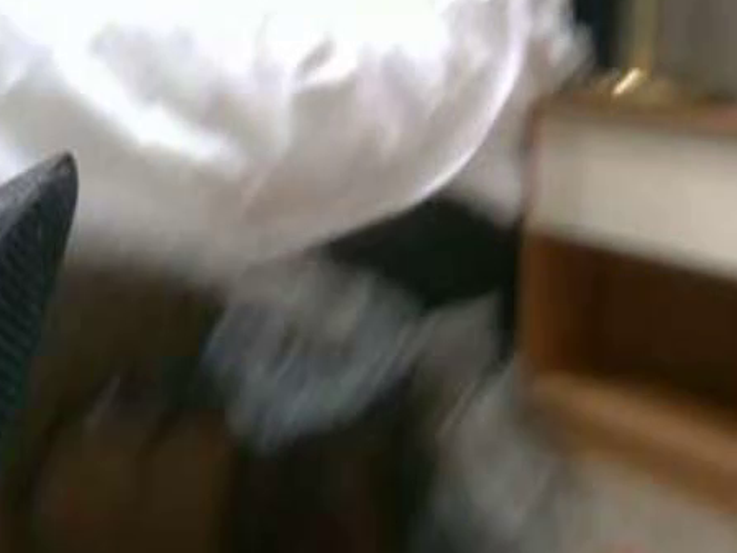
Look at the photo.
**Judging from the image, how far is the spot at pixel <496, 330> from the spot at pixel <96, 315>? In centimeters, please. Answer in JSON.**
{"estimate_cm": 77.4}

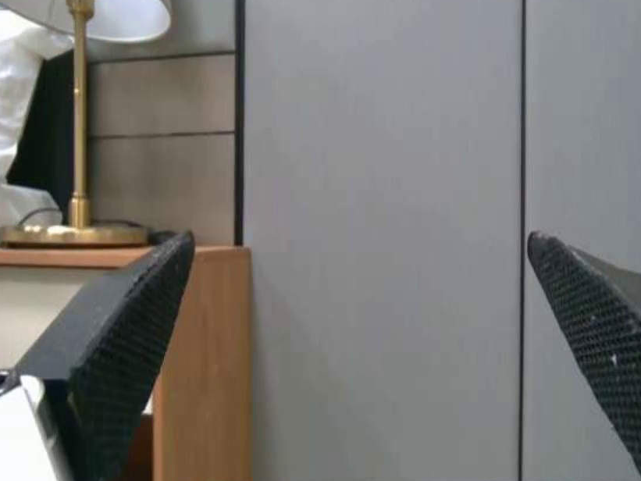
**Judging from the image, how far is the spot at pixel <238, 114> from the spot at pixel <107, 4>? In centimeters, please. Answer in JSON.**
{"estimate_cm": 29.1}

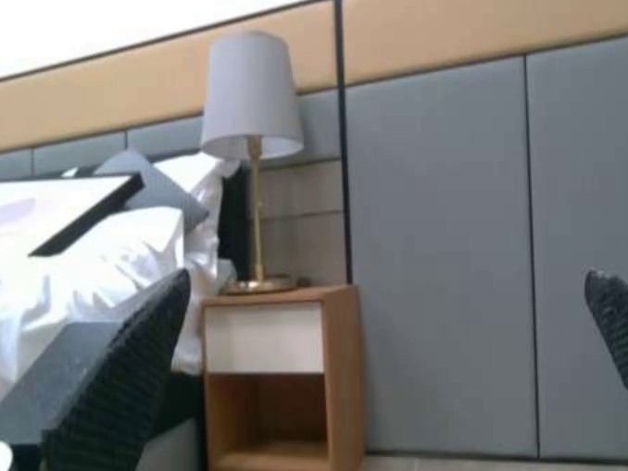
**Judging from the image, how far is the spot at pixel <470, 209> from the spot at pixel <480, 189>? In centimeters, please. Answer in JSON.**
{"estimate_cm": 5.3}

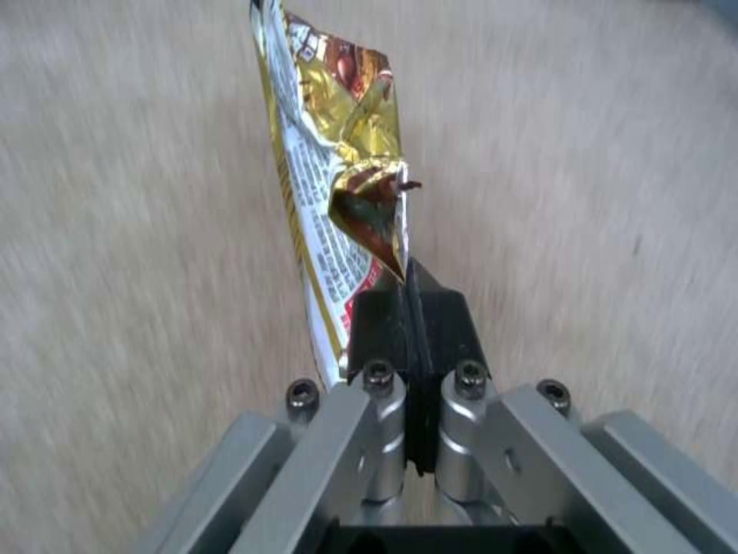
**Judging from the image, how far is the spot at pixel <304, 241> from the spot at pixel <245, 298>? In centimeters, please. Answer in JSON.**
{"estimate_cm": 6.1}

